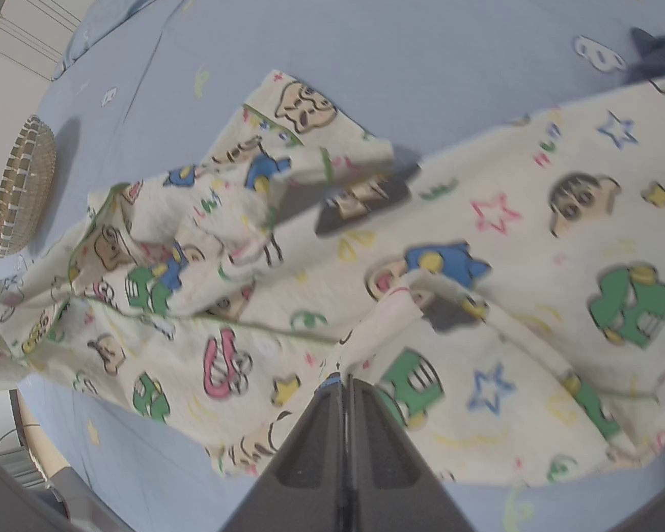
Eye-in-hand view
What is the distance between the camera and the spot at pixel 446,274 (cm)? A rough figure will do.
13 centimeters or so.
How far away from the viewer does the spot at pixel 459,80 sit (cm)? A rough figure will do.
Estimated at 15 centimeters.
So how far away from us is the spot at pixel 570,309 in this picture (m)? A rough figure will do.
Its depth is about 0.11 meters.
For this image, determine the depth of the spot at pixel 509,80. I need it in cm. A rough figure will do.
About 14 centimeters from the camera.
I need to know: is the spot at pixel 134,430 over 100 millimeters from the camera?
yep
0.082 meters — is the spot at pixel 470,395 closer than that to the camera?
nope
